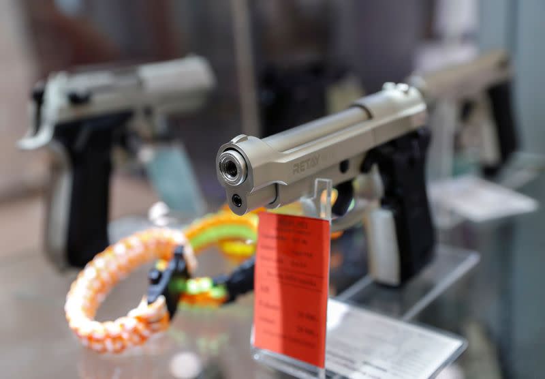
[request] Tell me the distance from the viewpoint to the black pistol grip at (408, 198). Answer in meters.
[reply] 0.486 m
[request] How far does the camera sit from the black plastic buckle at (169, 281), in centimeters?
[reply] 46.7 cm
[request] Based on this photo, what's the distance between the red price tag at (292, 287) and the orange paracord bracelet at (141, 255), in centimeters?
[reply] 13.0 cm
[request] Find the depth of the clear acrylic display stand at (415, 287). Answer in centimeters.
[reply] 51.2 cm
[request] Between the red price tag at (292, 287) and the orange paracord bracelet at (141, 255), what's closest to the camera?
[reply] The red price tag
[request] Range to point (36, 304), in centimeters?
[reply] 53.0 cm
